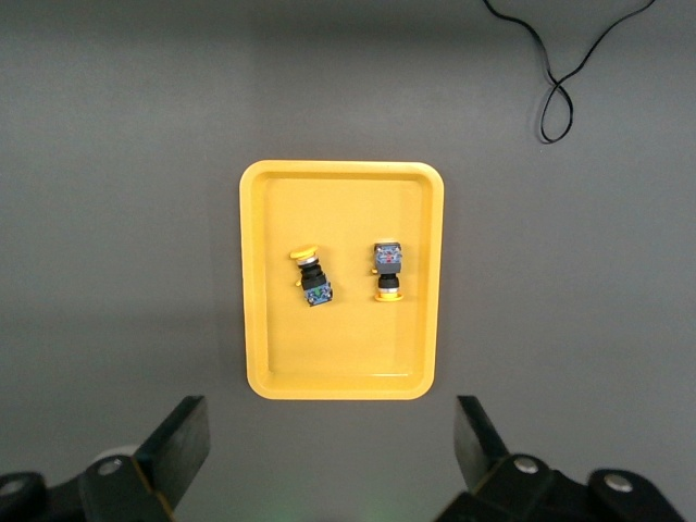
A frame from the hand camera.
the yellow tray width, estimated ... 26.7 centimetres
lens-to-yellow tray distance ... 57.6 centimetres
